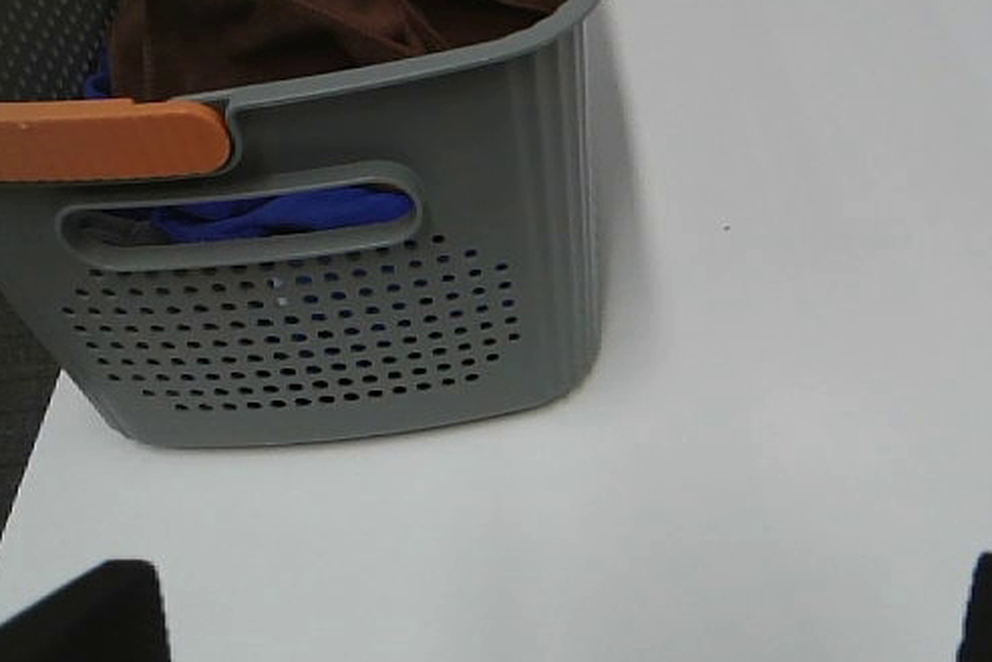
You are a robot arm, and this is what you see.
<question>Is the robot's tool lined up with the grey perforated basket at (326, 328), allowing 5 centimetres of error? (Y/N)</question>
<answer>N</answer>
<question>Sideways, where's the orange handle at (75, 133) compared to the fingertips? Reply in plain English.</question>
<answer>The left/right displacement of the orange handle at (75, 133) relative to the tool tip is 14.2 centimetres left.</answer>
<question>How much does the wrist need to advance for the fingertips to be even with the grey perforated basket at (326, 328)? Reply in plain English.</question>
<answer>The forward distance from the fingertips along the tool axis to the grey perforated basket at (326, 328) is 26.1 centimetres.</answer>
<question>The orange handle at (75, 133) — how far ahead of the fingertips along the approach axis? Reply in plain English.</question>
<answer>The remaining forward travel before the fingers are even with the orange handle at (75, 133) is 20.1 centimetres.</answer>
